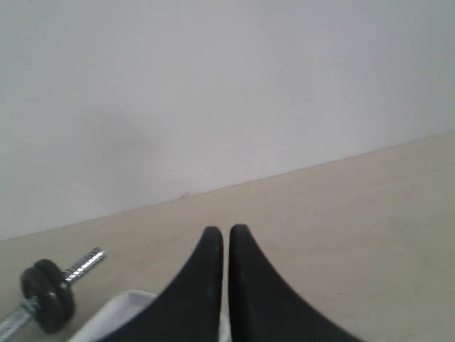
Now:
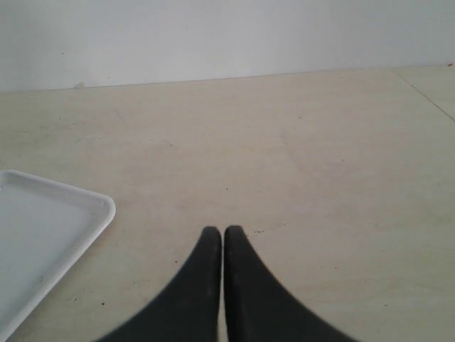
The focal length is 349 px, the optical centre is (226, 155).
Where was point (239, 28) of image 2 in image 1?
[322, 118]
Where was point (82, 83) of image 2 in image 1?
[186, 193]
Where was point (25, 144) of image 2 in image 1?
[145, 261]
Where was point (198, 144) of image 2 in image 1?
[302, 243]
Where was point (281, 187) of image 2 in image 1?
[406, 287]
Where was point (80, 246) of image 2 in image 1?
out of view
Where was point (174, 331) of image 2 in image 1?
on the gripper
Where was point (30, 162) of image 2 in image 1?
[150, 279]
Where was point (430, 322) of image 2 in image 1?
out of view
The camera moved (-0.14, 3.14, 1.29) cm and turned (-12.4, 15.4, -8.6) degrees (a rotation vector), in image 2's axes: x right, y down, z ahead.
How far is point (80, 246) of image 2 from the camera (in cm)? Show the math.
Match in image 1: out of view, so can't triangulate
Depth by eye: about 33.9 cm
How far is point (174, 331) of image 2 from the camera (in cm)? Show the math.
Match in image 1: it moves with the camera, so can't triangulate
Depth by eye: about 6.1 cm
